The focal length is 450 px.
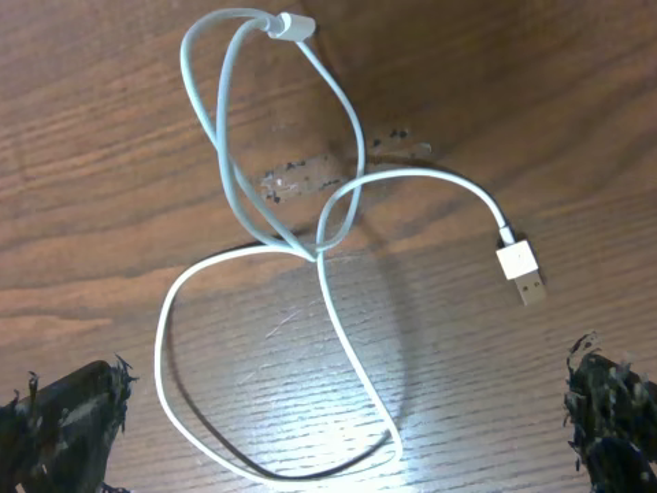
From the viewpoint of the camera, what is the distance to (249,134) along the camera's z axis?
0.212 m

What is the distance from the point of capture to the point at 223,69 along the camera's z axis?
0.677ft

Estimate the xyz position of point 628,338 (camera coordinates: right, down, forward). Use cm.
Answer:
(12.8, 3.9, 18.5)

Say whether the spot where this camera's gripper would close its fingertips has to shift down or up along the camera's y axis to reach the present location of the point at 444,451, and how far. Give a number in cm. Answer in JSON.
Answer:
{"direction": "down", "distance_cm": 6.0}

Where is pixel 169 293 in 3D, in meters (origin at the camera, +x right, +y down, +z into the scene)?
(-0.079, 0.023, 0.221)

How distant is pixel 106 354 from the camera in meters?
0.233

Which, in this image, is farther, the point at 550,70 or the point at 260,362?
the point at 260,362

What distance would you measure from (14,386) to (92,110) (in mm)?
156

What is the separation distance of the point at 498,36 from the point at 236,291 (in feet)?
0.543

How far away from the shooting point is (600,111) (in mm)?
182

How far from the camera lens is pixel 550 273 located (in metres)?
0.189

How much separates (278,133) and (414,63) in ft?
0.226

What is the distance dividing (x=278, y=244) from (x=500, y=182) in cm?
10.3

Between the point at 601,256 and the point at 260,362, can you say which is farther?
the point at 260,362

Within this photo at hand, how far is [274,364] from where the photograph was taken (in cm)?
21.6

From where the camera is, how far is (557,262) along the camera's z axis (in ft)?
0.619

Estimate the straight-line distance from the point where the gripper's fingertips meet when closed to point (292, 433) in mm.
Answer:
135

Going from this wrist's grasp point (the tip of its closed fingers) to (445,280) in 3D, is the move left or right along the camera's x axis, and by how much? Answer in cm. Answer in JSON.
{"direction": "right", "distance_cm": 5.1}

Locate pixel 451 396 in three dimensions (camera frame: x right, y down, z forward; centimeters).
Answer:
(5.6, 6.8, 20.1)

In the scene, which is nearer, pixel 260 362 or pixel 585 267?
pixel 585 267

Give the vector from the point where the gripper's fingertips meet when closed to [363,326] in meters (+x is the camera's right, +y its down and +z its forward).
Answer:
(0.014, 0.003, 0.111)

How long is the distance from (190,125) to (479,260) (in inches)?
5.93

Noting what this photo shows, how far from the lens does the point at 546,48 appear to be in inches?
7.25

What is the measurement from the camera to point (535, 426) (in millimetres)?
194

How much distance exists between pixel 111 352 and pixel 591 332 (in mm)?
231
